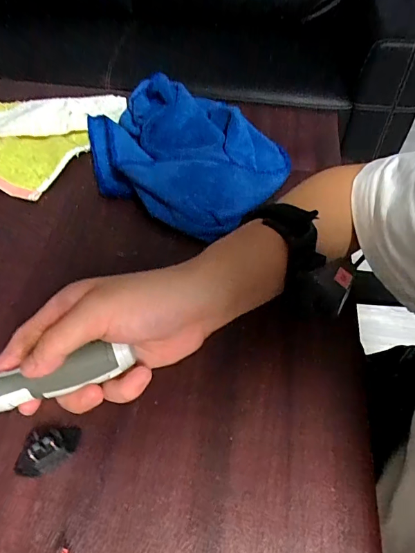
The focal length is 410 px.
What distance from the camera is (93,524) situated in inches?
10.61

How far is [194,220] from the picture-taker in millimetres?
422

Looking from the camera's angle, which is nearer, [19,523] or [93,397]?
[93,397]

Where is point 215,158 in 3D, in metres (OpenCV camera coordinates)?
(0.009, -0.132, 0.455)

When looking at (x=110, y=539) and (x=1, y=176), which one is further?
(x=1, y=176)

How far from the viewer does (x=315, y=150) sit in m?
0.634

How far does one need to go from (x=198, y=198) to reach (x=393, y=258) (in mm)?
202

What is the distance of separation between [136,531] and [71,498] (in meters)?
0.050

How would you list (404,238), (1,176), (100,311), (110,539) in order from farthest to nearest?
(1,176)
(404,238)
(110,539)
(100,311)

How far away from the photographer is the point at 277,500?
0.922ft

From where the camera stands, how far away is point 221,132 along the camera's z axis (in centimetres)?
49.8

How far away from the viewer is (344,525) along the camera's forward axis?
10.74 inches

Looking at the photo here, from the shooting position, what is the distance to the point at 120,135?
19.47 inches

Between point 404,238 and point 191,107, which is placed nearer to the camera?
point 404,238

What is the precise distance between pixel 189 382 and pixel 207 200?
7.71 inches

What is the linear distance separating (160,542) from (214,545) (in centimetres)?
3.5

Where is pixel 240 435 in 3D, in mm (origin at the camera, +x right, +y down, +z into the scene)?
(25, 119, 305)

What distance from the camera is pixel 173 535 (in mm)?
267

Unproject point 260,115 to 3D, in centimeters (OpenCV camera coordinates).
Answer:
(7.5, -23.0, 57.8)

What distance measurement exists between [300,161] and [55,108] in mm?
371

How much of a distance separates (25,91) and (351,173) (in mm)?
532

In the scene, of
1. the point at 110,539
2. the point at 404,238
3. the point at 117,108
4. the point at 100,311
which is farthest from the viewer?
the point at 117,108

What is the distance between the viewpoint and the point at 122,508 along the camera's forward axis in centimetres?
27.6
